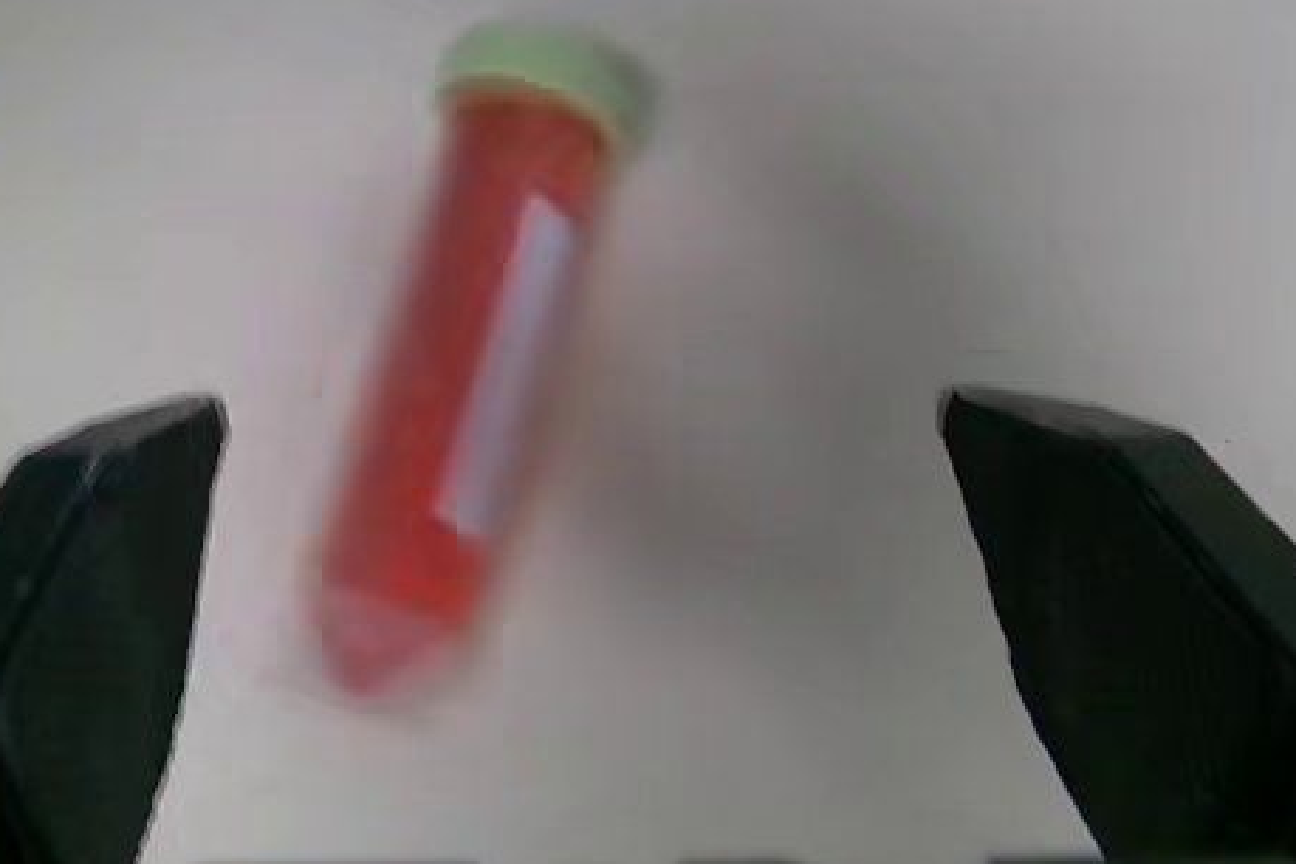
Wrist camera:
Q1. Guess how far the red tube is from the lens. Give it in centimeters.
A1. about 17.7cm

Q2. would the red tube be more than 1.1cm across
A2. yes

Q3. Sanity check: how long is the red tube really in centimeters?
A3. about 11.6cm

